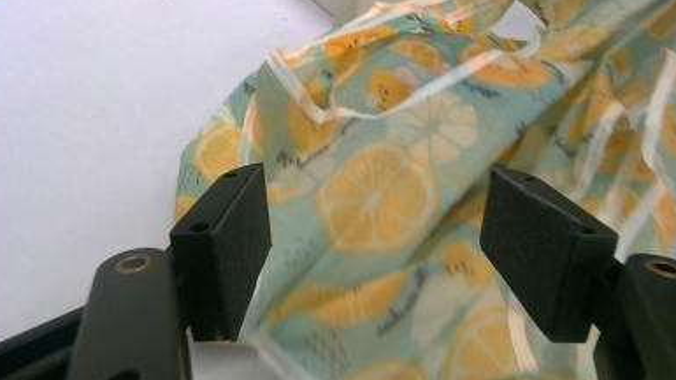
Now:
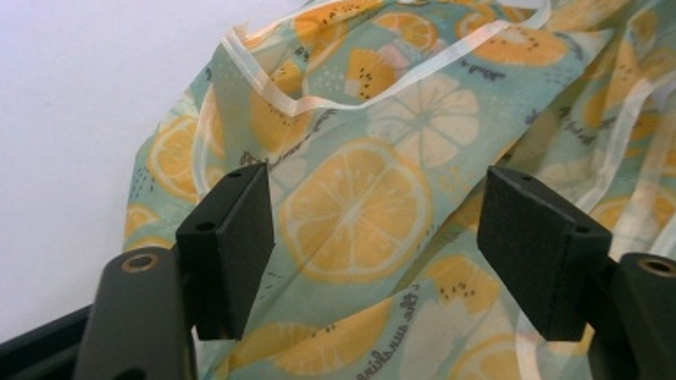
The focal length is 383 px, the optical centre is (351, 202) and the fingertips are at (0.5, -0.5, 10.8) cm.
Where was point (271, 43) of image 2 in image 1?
[305, 62]
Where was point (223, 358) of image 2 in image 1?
[270, 307]
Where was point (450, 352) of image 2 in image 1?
[453, 318]
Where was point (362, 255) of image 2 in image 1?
[382, 232]
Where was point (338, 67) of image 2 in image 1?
[360, 84]
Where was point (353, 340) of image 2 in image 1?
[375, 300]
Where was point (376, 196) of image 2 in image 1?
[393, 186]
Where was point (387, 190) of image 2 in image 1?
[402, 182]
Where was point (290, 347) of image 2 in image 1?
[324, 302]
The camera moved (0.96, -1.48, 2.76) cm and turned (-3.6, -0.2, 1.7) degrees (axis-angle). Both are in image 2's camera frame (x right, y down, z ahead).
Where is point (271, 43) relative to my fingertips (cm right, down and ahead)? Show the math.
Match in image 1: (305, 62)
Lens distortion: small
With the camera's turn undone = (305, 62) rotated by (3.6, 0.2, -1.7) degrees = (301, 36)
Shift in x = 301 - 271 = 30 px
Pixels from centre = 301 - 351 = -50 px
Depth = (focal length · move right - pixels from centre · move ahead) / shift = (383 · 0.96 - (-50) · 2.76) / 30 = (367.68 - (-138)) / 30 = 505.68 / 30 = 16.9 cm
Right of the camera = (x - centre x) · depth / focal length = (271 - 351) · 16.9 / 383 = -3.5 cm
Down from the camera = (y - centre y) · depth / focal length = (43 - 202) · 16.9 / 383 = -7.0 cm
Offset = (right, down, depth) - fingertips = (-3.5, -7.0, 16.9) - (0.5, -0.5, 10.8) = (-4.0, -6.5, 6.1) cm
Would the fingertips close on that exact spot? no
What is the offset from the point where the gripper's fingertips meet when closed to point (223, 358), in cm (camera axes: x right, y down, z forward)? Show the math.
Match in image 1: (270, 307)
Lens distortion: small
With the camera's turn undone = (270, 307) rotated by (3.6, 0.2, -1.7) degrees = (275, 284)
Shift in y = 284 - 358 = -74 px
Pixels from centre = 284 - 202 = 82 px
Depth = (focal length · move down - pixels from centre · move ahead) / shift = (383 · (-1.48) - 82 · 2.76) / (-74) = (-566.84 - 226.32) / (-74) = -793.16 / (-74) = 10.7 cm
Right of the camera = (x - centre x) · depth / focal length = (223 - 351) · 10.7 / 383 = -3.6 cm
Down from the camera = (y - centre y) · depth / focal length = (358 - 202) · 10.7 / 383 = 4.4 cm
Offset = (right, down, depth) - fingertips = (-3.6, 4.4, 10.7) - (0.5, -0.5, 10.8) = (-4.1, 4.9, -0.1) cm
Would the fingertips close on that exact spot? no
